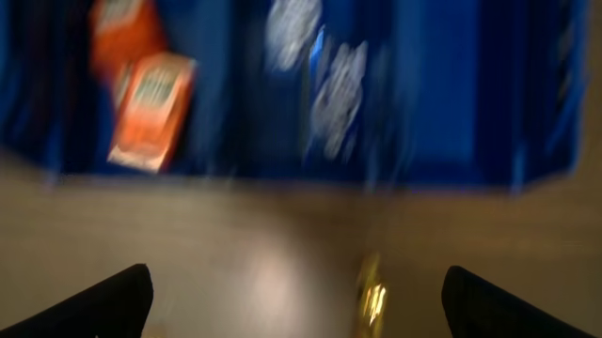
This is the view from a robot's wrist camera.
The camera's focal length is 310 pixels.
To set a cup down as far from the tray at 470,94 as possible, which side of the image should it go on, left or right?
left
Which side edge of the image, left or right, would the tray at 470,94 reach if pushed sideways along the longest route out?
left
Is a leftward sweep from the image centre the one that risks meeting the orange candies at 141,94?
yes
